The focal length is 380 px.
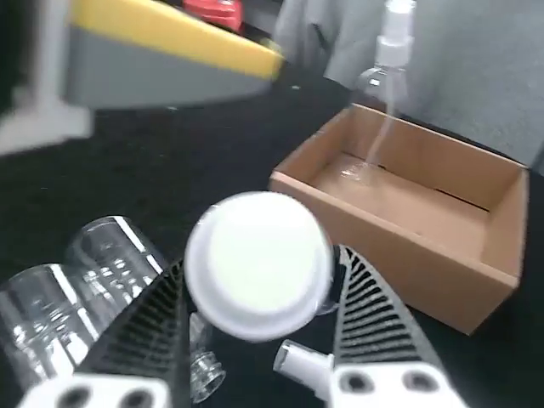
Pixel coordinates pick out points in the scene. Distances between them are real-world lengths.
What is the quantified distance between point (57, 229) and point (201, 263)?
19.2cm

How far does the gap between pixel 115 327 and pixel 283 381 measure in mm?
135

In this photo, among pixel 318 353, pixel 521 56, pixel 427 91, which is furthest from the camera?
pixel 427 91

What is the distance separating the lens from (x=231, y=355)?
0.21 metres

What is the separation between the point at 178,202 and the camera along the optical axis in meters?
0.29

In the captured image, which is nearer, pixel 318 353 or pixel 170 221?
pixel 318 353

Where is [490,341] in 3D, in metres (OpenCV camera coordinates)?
(0.136, 0.086, 0.235)

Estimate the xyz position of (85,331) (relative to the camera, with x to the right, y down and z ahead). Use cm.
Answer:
(-9.0, 6.5, 19.1)

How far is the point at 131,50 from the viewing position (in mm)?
73

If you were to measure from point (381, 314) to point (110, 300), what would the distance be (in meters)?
0.16

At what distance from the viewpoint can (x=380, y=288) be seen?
0.10 meters

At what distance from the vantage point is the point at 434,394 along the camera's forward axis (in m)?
0.07

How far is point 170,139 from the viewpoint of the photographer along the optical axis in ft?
1.13

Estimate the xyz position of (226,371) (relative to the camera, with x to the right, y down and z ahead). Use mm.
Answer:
(-21, 89, 201)

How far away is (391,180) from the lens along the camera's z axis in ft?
1.21

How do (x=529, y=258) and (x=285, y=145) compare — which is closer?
(x=529, y=258)

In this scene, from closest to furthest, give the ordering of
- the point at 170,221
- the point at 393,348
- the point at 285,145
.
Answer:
the point at 393,348 → the point at 170,221 → the point at 285,145

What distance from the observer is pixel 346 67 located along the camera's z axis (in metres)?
0.72

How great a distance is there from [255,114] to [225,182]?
117 mm

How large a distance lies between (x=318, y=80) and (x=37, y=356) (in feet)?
1.35

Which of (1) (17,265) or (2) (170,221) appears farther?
(2) (170,221)

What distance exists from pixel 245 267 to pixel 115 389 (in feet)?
0.13

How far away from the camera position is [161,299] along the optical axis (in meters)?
0.10
